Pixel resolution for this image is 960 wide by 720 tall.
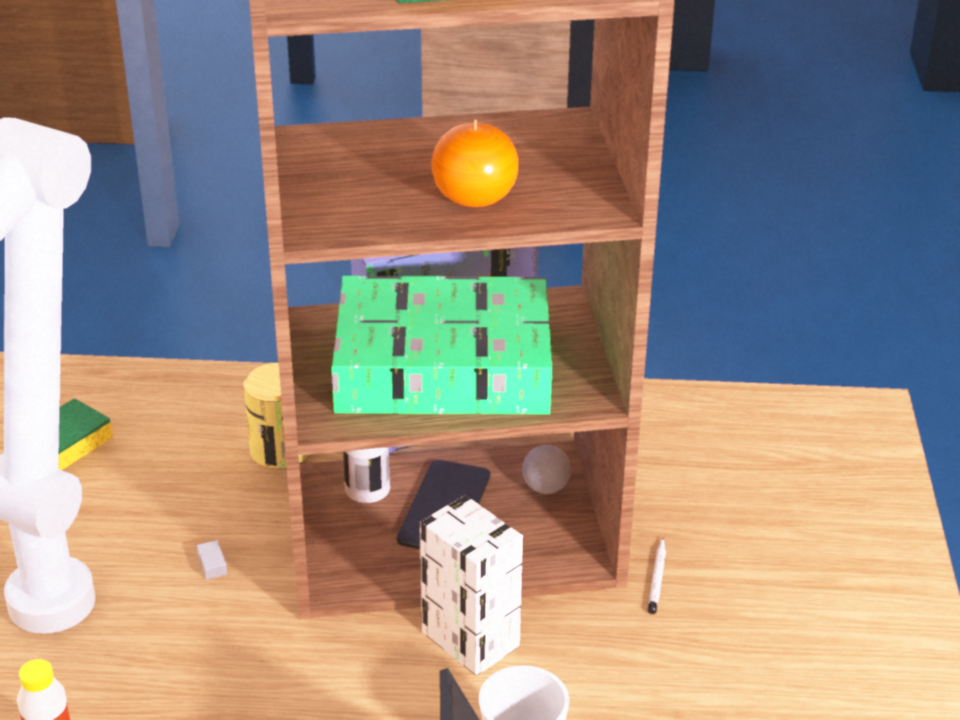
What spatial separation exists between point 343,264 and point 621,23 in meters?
2.176

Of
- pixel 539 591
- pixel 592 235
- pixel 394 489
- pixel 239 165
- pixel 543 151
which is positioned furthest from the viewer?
pixel 239 165

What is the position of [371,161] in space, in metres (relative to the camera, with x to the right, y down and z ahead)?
(-0.108, -0.198, 1.651)

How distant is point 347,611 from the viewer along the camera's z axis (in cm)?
178.4

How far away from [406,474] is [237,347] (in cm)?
154.4

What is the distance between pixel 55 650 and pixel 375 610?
0.340 m

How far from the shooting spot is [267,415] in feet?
6.345

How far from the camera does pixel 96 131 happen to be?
4129 millimetres

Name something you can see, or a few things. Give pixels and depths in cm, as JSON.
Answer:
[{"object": "box", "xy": [442, 345], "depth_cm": 168.2}, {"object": "bottle", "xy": [41, 693], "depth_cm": 156.1}]

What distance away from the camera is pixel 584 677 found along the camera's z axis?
1.715 meters

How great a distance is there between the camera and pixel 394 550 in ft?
6.075

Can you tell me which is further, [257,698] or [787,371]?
[787,371]

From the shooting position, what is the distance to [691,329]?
3.502 metres

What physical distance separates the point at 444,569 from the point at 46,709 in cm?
40.8

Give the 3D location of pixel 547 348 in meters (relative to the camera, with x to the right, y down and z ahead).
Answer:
(0.069, -0.012, 1.679)

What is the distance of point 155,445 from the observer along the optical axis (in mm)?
2021

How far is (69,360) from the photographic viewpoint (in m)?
2.164

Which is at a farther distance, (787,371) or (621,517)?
(787,371)
